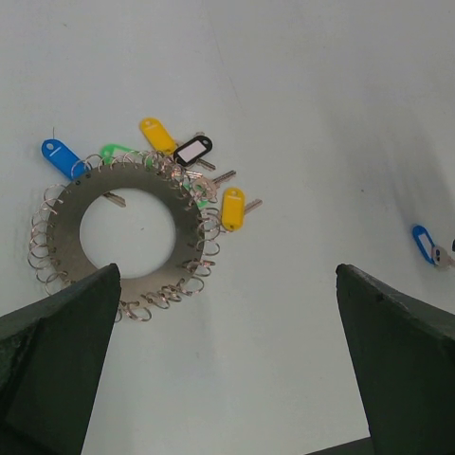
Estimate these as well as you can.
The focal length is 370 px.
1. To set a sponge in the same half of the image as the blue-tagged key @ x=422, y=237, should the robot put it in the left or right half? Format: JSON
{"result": "right"}
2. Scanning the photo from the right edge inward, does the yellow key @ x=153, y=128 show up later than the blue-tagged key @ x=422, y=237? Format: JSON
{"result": "yes"}
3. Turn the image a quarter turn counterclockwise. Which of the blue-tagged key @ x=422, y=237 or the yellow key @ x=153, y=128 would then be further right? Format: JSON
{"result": "the blue-tagged key"}
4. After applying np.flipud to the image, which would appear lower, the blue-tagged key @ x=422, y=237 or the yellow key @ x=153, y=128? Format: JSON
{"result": "the yellow key"}
